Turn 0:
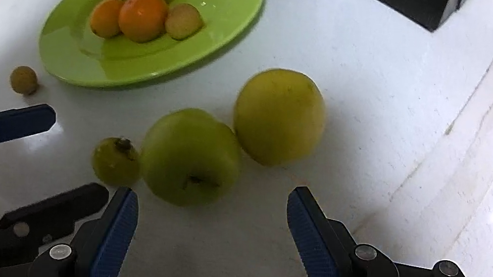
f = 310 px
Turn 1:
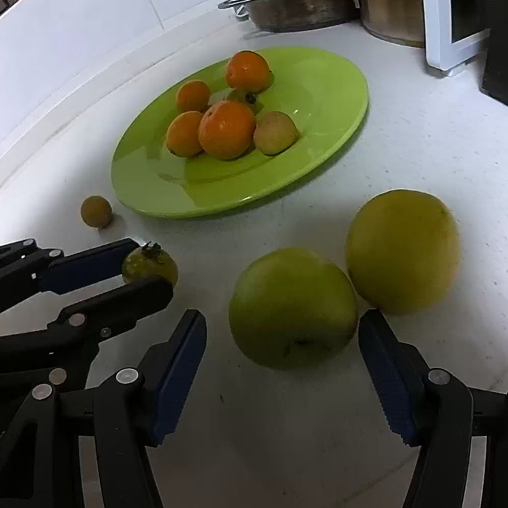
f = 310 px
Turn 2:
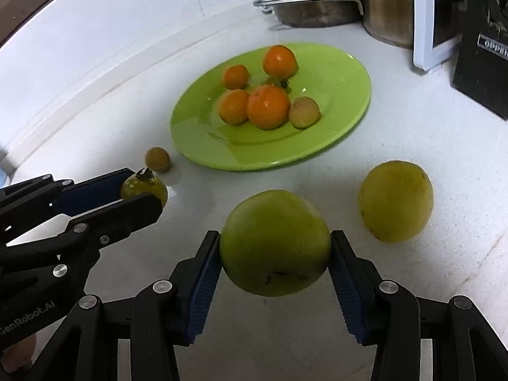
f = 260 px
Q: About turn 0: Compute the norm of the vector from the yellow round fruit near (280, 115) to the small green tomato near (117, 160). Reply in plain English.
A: Somewhere around 8.9 centimetres.
